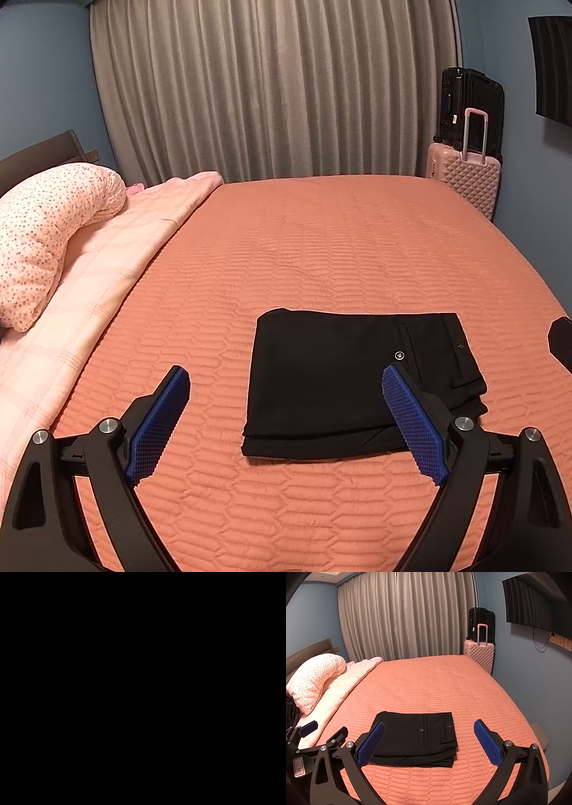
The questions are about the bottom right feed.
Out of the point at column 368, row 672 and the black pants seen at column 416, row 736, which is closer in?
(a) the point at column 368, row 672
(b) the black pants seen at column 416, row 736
(b) the black pants seen at column 416, row 736
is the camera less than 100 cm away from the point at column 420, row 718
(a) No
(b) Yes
(b) Yes
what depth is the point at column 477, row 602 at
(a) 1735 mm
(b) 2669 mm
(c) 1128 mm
(c) 1128 mm
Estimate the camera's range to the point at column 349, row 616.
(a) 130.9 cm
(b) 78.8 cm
(a) 130.9 cm
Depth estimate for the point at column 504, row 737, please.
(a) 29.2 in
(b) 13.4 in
(b) 13.4 in
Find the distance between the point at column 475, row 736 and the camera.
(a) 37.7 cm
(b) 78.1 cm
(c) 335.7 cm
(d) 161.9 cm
(a) 37.7 cm
